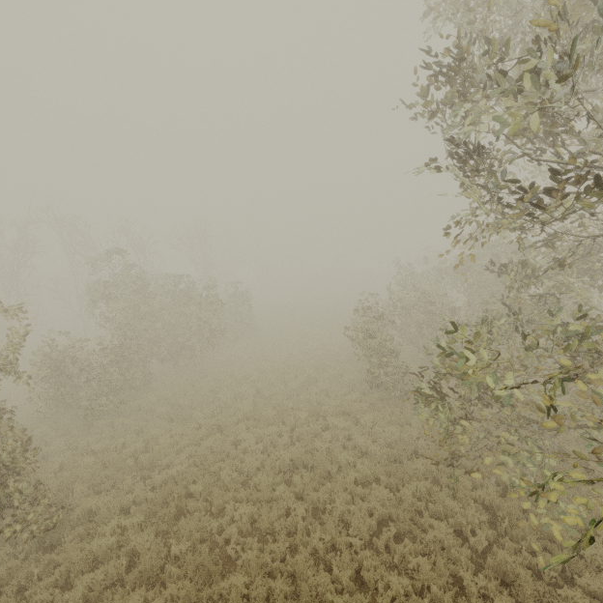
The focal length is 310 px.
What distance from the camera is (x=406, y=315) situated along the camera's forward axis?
61.4ft

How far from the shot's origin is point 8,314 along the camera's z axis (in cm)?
843

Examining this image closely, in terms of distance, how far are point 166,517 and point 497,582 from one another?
26.7 ft

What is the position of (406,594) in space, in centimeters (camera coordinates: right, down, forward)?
(227, 635, 675)

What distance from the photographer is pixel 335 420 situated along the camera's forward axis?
12750 mm

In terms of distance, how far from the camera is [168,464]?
1117 centimetres

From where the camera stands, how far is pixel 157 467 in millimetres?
10931

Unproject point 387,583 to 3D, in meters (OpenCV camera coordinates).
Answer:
(1.90, 6.20, 6.86)

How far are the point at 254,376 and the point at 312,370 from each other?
335 centimetres

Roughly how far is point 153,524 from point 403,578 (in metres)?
6.92

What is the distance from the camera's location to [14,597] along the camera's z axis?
7305mm

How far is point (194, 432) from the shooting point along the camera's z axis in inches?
487

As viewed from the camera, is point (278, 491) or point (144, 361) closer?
point (278, 491)

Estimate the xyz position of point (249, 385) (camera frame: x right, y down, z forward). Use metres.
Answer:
(-2.82, 4.57, 16.89)

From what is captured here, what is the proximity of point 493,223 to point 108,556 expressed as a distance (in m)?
11.2

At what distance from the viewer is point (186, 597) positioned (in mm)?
6851

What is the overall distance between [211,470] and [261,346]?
12.8 m

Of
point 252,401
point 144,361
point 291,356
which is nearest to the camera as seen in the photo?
point 252,401

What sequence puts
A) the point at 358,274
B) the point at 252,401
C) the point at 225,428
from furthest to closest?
the point at 358,274, the point at 252,401, the point at 225,428

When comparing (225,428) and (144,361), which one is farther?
(144,361)

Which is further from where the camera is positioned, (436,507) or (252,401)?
(252,401)

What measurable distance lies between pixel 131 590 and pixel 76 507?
3.05 metres

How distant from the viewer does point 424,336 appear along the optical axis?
17088mm
